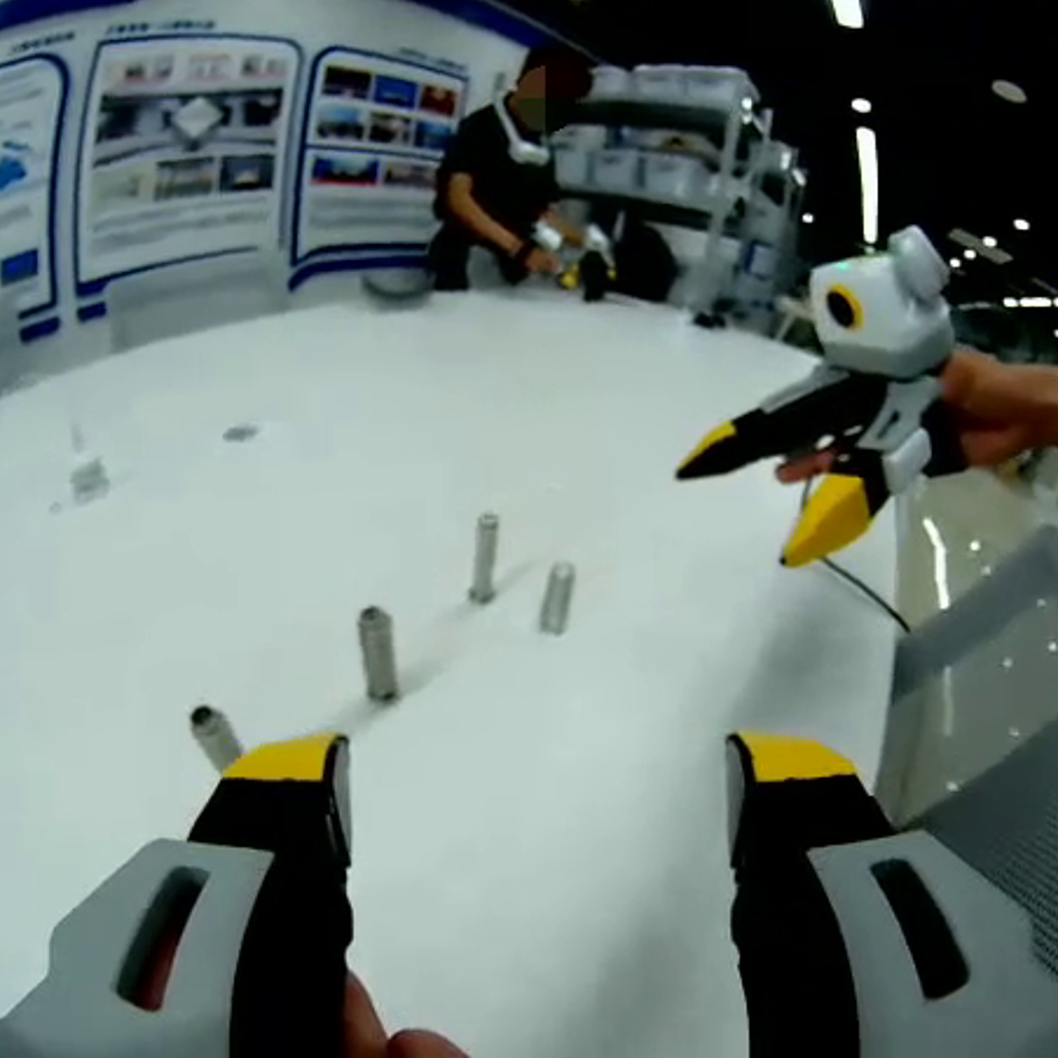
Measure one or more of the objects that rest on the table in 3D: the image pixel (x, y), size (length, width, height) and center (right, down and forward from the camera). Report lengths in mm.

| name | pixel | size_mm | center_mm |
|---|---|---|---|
| metal cylinder | [375, 628] | [14, 10, 56] | [-69, 61, 218] |
| metal cylinder | [555, 607] | [41, 16, 15] | [17, 43, 298] |

